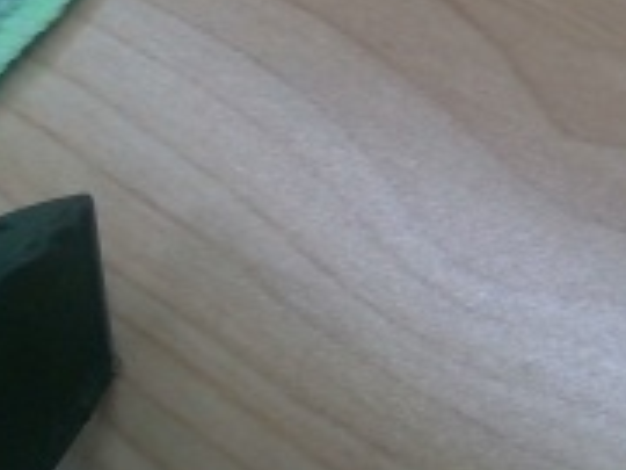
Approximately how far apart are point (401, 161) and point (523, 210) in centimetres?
1.8

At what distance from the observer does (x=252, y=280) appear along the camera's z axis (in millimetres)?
103

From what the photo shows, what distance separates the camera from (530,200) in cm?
10.2

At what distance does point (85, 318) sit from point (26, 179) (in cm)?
3.8

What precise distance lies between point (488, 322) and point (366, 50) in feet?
0.145

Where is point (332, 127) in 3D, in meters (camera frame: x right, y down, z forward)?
(0.003, -0.016, 0.109)

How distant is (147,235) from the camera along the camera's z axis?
0.107 m

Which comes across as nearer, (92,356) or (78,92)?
(92,356)

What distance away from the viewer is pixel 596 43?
108 mm

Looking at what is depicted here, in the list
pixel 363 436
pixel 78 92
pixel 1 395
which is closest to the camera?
pixel 1 395

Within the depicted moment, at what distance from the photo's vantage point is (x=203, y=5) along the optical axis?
0.118 meters

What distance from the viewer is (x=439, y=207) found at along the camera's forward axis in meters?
0.103

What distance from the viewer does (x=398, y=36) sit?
0.368 ft

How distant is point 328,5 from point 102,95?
1.43 inches

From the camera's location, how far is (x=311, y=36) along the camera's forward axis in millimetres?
114

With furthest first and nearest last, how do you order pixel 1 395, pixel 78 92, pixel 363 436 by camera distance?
pixel 78 92 → pixel 363 436 → pixel 1 395

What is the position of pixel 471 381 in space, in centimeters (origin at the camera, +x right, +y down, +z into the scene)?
(2.0, 1.8, 9.5)

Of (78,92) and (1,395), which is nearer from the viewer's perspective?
(1,395)

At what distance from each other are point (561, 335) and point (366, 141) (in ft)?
0.124

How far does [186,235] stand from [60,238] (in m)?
0.029

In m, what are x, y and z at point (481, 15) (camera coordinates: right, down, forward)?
(0.026, -0.034, 0.111)

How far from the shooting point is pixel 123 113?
0.114 metres
